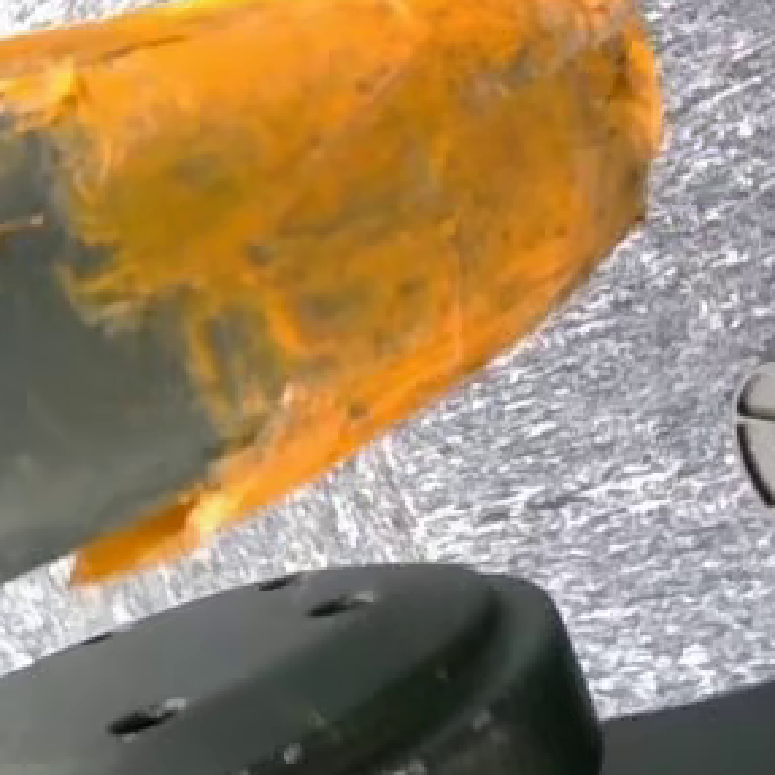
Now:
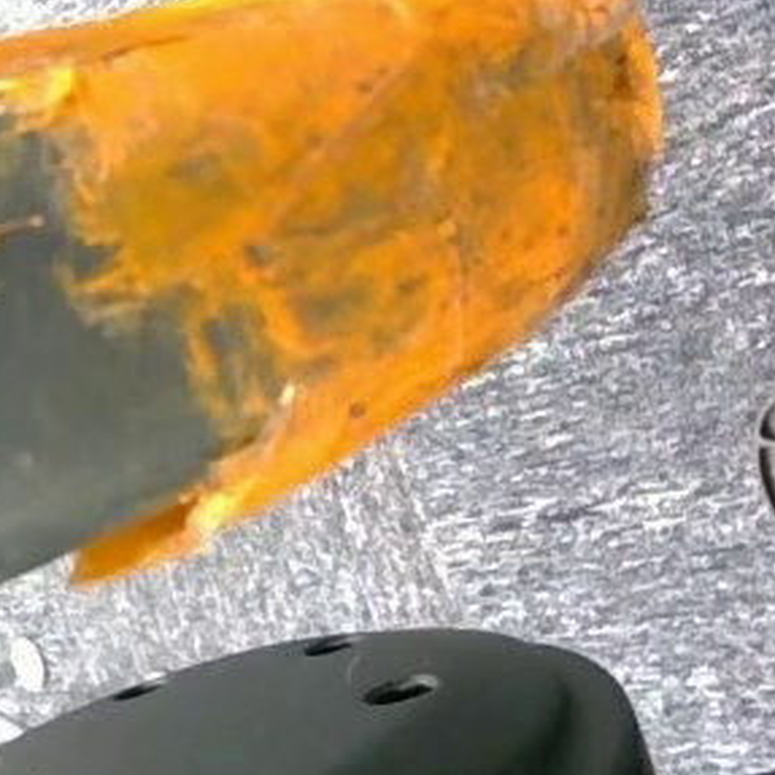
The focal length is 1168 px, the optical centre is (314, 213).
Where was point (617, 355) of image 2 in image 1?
[595, 341]
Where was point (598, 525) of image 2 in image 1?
[584, 511]
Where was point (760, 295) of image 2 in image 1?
[731, 275]
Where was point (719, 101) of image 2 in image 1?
[683, 86]
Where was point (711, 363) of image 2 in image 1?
[687, 344]
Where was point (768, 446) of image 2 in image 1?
[745, 423]
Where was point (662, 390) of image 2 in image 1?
[641, 374]
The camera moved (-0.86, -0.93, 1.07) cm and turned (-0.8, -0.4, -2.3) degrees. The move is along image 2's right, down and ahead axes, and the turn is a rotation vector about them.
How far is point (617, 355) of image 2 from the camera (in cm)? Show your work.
Match in image 1: (595, 341)
Lens distortion: small
Without the rotation = (595, 341) rotated by (0.8, 0.4, 2.3) degrees = (598, 336)
Disparity in x = 598 − 617 = -19 px
Pixels from centre = 598 − 314 = 284 px
Depth = (focal length × move right − pixels from centre × move ahead) / disparity = (1168 × (-0.86) − 284 × 1.07) / (-19) = (-1004.48 − 303.88) / (-19) = -1308.36 / (-19) = 68.9 cm
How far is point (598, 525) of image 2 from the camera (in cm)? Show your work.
Match in image 1: (584, 511)
Lens distortion: small
Without the rotation = (584, 511) rotated by (0.8, 0.4, 2.3) degrees = (580, 505)
Disparity in y = 505 − 525 = -20 px
Pixels from centre = 505 − 213 = 292 px
Depth = (focal length × move down − pixels from centre × move ahead) / disparity = (1168 × (-0.93) − 292 × 1.07) / (-20) = (-1086.24 − 312.44) / (-20) = -1398.68 / (-20) = 69.9 cm
